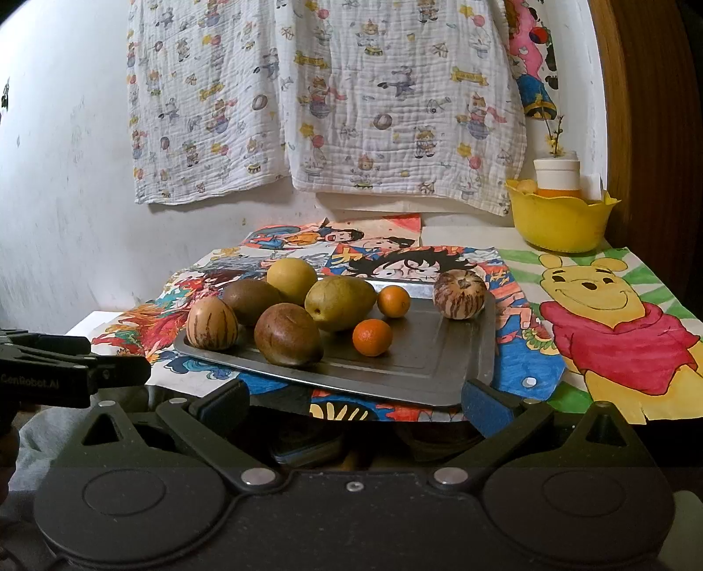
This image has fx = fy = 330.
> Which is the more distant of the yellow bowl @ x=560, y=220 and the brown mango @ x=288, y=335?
The yellow bowl.
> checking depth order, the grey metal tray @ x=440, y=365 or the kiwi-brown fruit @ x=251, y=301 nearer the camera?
The grey metal tray.
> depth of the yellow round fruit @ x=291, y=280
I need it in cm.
36.0 cm.
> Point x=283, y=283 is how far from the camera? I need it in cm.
36.1 cm.
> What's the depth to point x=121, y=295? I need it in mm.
1001 mm.
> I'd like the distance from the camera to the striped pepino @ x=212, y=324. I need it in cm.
28.3 cm.
